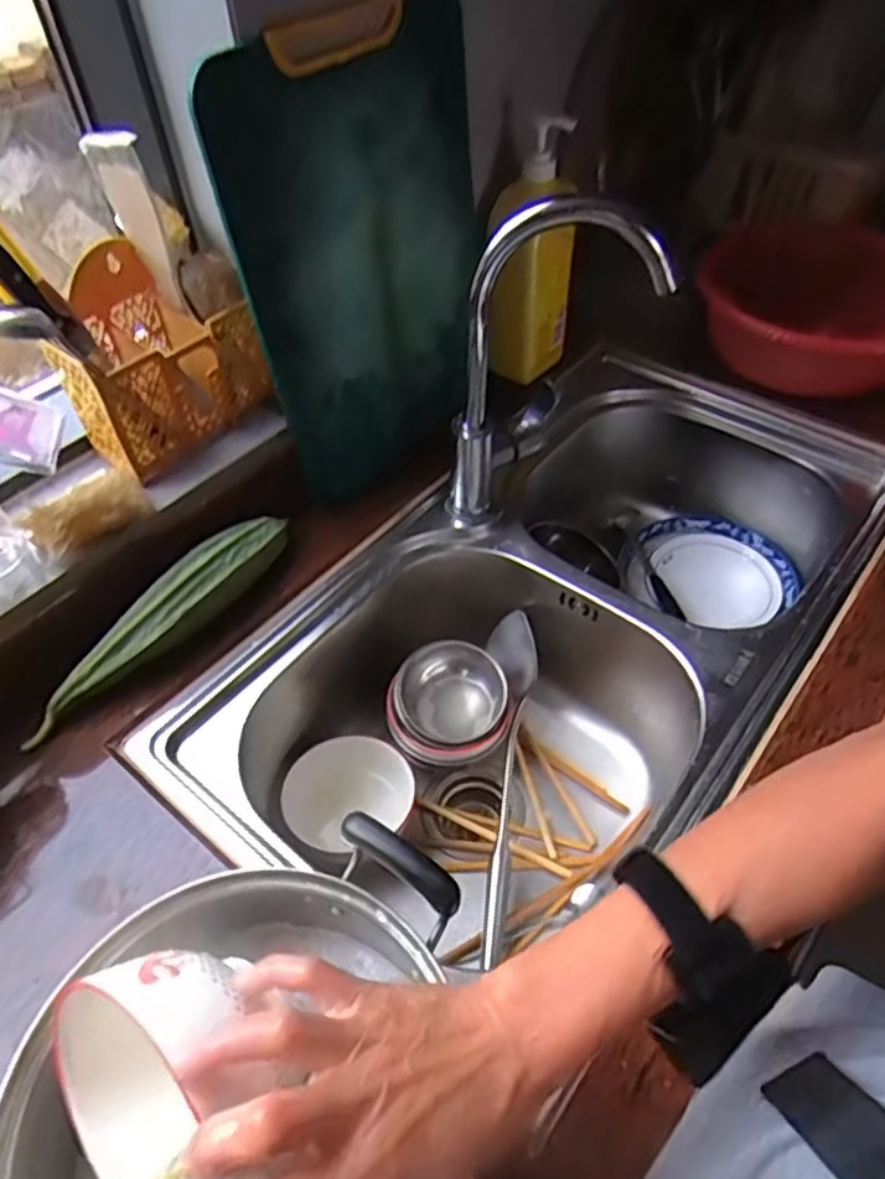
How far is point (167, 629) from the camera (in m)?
0.63
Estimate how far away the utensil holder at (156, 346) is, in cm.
68.3
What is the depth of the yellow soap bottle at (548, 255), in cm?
83.0
